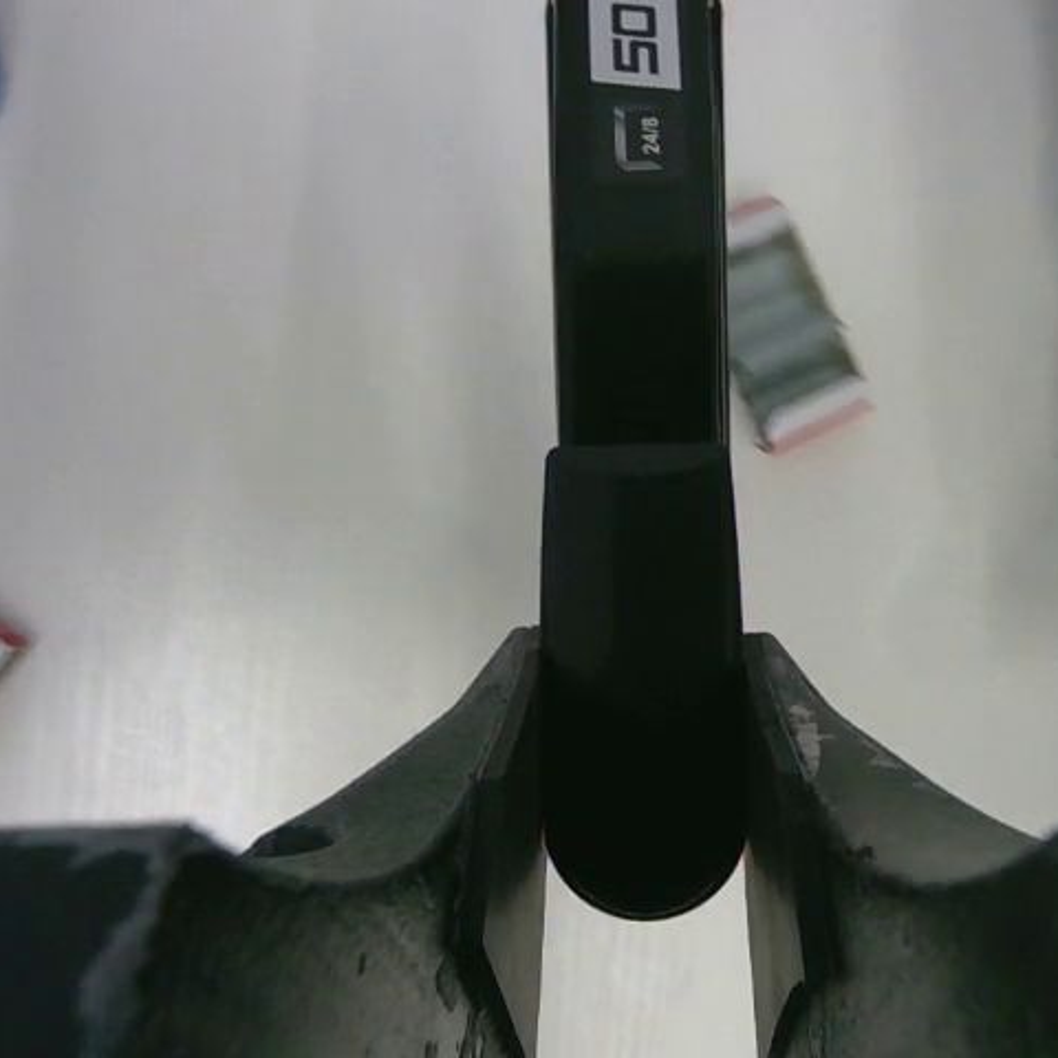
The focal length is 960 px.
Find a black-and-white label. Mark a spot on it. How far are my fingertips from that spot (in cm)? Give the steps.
Where the fingertips would meet: pixel (651, 651), depth ≈ 14.9 cm
Black-and-white label: pixel (651, 60), depth ≈ 13.9 cm
Ahead = object depth - fingertip depth = 13.9 - 14.9 = -1.0 cm
Right of the fingertips ≈ 0.0 cm
Down from the fingertips ≈ -8.8 cm
Distance = √(ahead² + right² + down²) = √((-1.0)² + 0.0² + (-8.8)²) = 8.9 cm
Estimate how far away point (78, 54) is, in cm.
24.6
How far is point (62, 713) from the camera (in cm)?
23.5
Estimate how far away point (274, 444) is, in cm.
25.4
